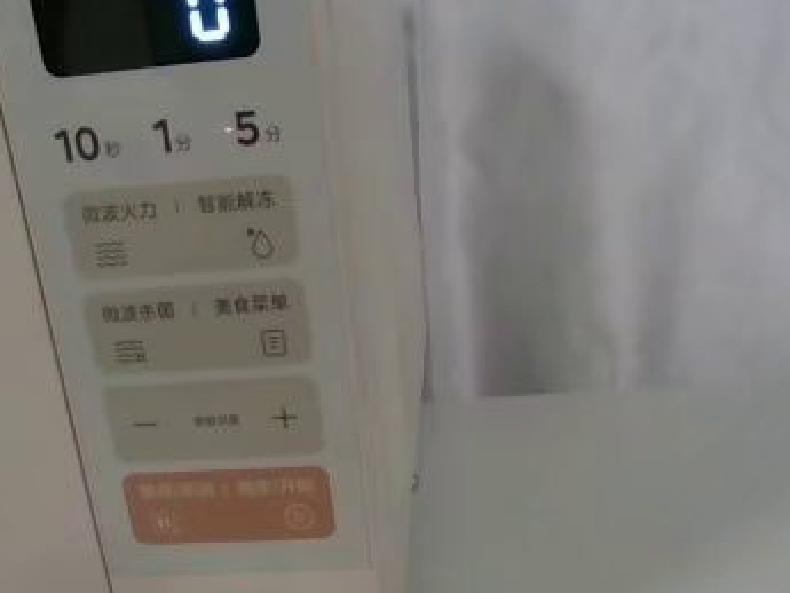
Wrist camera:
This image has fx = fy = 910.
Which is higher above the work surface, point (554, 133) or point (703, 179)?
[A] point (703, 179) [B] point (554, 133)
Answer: B
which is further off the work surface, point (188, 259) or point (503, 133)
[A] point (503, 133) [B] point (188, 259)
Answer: B
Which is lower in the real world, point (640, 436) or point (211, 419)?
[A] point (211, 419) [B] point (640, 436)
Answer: B
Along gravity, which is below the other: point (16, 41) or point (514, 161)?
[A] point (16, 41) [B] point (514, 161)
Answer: B
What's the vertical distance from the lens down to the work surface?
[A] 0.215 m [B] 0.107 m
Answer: A
